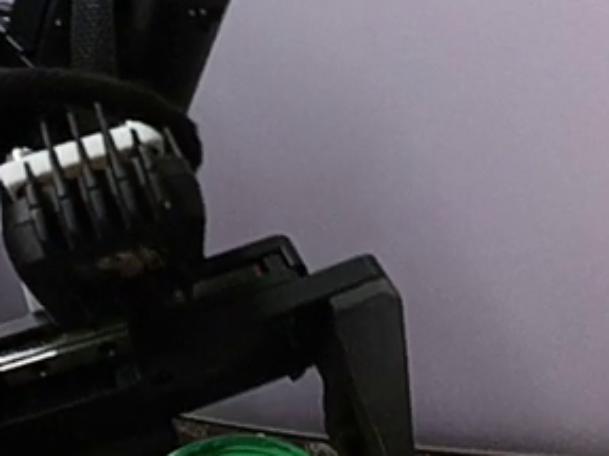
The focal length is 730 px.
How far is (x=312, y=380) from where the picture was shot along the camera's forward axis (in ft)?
2.214

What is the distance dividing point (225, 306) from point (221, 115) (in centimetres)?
38.1

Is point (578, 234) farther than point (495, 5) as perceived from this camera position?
Yes

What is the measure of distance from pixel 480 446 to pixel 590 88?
0.391m

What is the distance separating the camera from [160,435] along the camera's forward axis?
20.9cm

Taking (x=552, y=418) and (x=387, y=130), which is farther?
(x=552, y=418)

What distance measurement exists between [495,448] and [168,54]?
2.145 ft

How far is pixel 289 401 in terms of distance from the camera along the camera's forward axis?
688 mm

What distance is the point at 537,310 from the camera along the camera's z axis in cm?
65.8

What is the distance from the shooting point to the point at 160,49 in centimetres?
20.8

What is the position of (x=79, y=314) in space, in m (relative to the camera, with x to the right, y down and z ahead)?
(-0.057, 0.023, 0.179)

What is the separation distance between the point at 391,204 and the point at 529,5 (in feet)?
0.640

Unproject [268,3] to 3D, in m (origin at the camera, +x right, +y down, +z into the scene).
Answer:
(-0.025, -0.164, 0.514)

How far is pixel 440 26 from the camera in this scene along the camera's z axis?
0.528m

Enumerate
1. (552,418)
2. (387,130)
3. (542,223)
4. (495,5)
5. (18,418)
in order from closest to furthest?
(18,418) → (495,5) → (387,130) → (542,223) → (552,418)

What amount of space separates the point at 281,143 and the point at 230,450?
0.486m

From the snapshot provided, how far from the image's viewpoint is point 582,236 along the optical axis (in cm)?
62.4

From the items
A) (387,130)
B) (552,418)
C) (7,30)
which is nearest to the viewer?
(7,30)

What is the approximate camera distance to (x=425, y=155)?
57.7 centimetres

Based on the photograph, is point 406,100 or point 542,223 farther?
point 542,223

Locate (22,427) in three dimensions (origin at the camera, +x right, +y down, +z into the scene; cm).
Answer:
(-7.6, 5.7, 18.6)

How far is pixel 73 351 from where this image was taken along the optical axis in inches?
7.19

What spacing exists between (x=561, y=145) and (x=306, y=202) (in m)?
0.218
